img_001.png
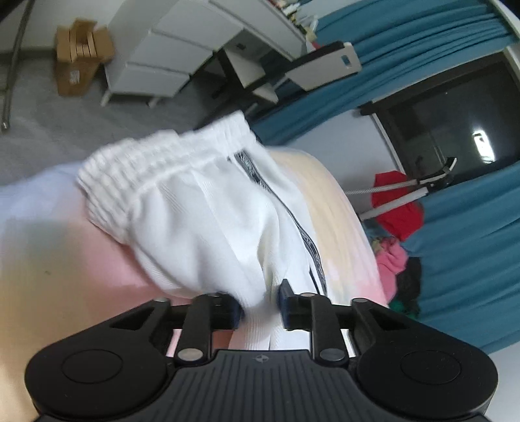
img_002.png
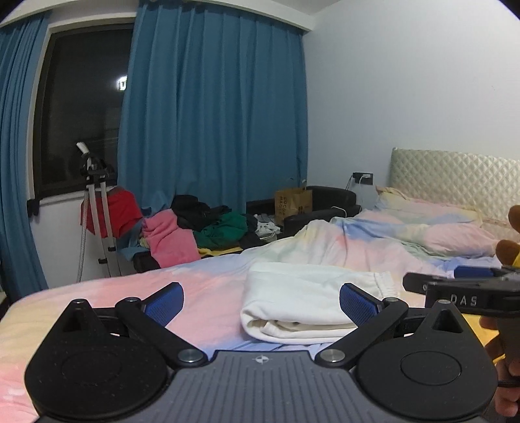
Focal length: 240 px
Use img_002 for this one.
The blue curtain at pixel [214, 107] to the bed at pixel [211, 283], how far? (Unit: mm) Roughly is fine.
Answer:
The estimated distance from the bed at pixel [211, 283] to the blue curtain at pixel [214, 107] is 1522 mm.
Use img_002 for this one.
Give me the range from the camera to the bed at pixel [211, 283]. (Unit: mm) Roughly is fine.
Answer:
The camera's distance to the bed at pixel [211, 283] comes out to 686 mm.
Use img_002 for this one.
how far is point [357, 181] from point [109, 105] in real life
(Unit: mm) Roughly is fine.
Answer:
A string stretched from point [109, 105] to point [357, 181] would measure 2027 mm.
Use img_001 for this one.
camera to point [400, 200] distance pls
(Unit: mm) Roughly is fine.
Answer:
The distance from the camera to point [400, 200] is 1103 mm.
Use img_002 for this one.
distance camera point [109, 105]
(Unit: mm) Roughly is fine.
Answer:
From the lens, point [109, 105] is about 1426 mm away.
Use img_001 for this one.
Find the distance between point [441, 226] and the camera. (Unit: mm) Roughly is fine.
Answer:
The image puts point [441, 226] at a depth of 1374 mm.
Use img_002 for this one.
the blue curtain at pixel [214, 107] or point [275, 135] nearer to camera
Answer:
When the blue curtain at pixel [214, 107] and point [275, 135] are compared by distance to the camera, the closer is the blue curtain at pixel [214, 107].
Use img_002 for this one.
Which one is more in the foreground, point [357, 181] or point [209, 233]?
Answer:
Of point [357, 181] and point [209, 233], the shallower in depth is point [209, 233].
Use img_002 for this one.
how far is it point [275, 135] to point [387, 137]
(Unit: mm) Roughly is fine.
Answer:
The estimated distance from point [387, 137] to point [275, 135] is 963 mm.
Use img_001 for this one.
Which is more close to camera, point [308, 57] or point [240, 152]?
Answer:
Between point [240, 152] and point [308, 57], the nearer to the camera turns out to be point [240, 152].
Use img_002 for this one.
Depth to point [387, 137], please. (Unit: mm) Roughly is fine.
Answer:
The camera sees point [387, 137] at a depth of 1507 mm.
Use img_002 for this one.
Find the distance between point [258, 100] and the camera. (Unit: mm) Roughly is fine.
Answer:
The camera is separated from point [258, 100] by 1889 mm.
